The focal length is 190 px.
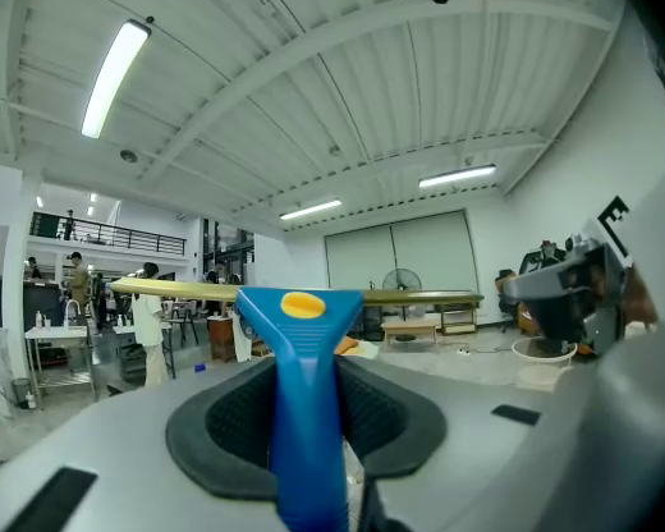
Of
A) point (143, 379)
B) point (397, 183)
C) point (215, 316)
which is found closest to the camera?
point (143, 379)

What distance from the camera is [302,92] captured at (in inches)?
54.27

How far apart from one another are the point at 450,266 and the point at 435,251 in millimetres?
487

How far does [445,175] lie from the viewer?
2.546 metres

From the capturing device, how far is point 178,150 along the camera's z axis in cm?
144.3

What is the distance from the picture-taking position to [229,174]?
7.881ft

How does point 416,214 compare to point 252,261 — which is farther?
point 252,261

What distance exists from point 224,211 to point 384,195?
325.3 cm

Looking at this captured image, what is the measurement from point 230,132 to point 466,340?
4.664m

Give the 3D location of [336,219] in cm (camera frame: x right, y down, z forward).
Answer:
(12.9, -122.3, 499.8)

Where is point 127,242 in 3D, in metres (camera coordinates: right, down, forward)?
(-6.480, -0.782, 4.113)

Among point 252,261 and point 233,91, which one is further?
point 252,261

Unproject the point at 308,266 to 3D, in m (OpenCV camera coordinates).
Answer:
(-0.637, 0.016, 5.189)

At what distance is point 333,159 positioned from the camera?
2.475m

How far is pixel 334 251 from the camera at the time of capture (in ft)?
16.731

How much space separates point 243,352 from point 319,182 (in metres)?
3.026

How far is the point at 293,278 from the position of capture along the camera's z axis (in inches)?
208.75

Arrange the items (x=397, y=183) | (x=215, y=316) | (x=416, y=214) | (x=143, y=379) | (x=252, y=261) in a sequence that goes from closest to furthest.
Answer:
(x=143, y=379), (x=215, y=316), (x=397, y=183), (x=416, y=214), (x=252, y=261)

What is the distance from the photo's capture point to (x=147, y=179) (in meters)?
1.745

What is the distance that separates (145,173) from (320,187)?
8.620ft

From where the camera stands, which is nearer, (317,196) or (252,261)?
(317,196)

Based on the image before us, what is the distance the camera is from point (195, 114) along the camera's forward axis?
1.274 metres

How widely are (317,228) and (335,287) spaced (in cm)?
166.3
